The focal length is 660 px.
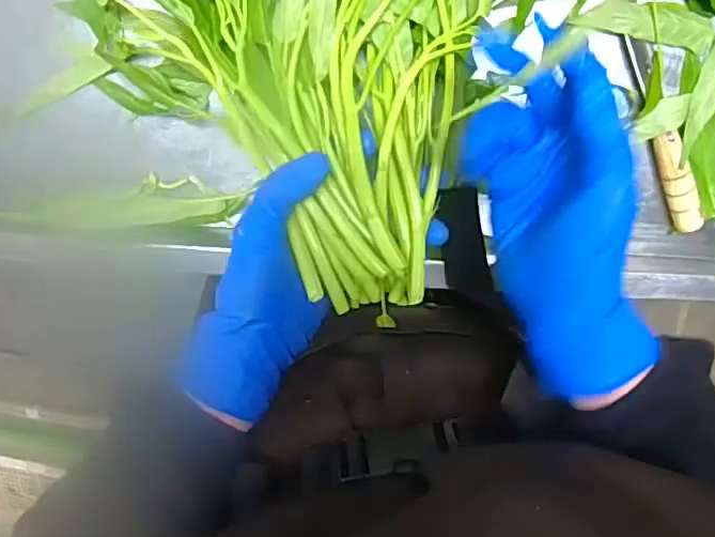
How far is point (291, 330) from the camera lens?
0.37 meters

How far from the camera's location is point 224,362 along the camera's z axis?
35.2 cm

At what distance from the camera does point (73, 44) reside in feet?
1.46

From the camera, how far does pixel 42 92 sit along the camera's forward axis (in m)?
0.46

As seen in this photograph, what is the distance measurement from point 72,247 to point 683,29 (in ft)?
1.65

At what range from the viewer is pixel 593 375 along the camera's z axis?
29.1cm

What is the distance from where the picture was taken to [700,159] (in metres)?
0.46

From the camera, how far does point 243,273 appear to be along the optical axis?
341 millimetres

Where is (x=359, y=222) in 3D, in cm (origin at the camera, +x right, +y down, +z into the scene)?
(0.1, -2.5, 36.4)

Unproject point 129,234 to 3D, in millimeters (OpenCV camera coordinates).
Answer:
(-178, -25, 492)

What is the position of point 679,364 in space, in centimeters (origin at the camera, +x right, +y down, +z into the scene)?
(16.7, 5.2, 31.3)

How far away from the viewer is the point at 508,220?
0.31m

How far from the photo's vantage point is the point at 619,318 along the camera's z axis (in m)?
0.29
